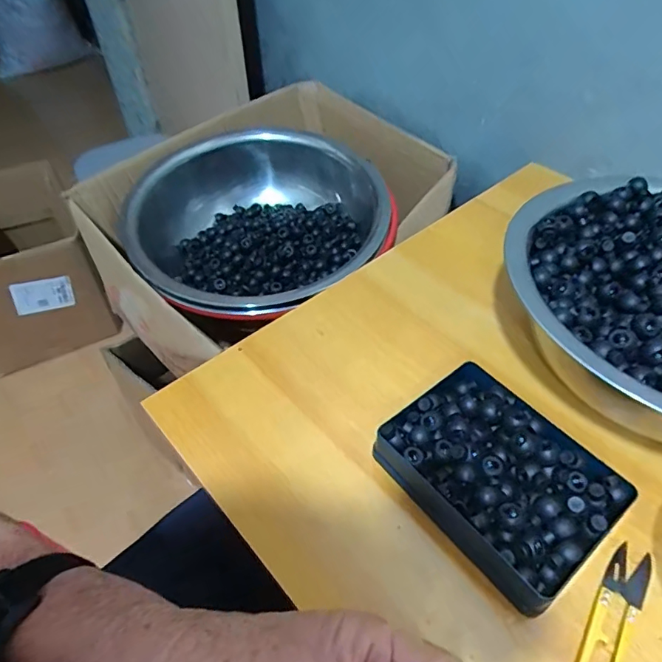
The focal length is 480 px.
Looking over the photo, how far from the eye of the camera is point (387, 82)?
3.646ft

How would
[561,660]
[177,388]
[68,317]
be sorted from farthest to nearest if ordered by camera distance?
[68,317] > [177,388] > [561,660]

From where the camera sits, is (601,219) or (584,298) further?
(601,219)

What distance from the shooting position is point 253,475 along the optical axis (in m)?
0.35

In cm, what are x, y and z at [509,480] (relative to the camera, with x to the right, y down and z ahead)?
(12.6, 10.5, 34.0)

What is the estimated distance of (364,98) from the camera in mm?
1124

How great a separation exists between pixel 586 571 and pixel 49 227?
1.26 metres

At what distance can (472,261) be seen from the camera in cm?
52.2

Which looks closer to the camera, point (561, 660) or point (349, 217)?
point (561, 660)

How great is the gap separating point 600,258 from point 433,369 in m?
0.17

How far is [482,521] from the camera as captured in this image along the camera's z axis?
0.31m

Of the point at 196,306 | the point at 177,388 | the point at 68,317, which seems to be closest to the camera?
the point at 177,388

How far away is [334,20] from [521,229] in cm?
82.0

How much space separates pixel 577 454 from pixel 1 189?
4.141 feet

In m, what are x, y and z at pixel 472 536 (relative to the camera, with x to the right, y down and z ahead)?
(0.091, 0.132, 0.310)

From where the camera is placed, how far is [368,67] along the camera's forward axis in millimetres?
1080

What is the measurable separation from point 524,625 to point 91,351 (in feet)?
3.31

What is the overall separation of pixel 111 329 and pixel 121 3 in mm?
666

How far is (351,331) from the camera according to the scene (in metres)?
0.45

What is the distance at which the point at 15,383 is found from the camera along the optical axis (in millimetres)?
1010

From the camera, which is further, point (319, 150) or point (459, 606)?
point (319, 150)

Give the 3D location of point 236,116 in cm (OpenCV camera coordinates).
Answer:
(-14.8, -33.7, 75.9)

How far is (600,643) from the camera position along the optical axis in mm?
283
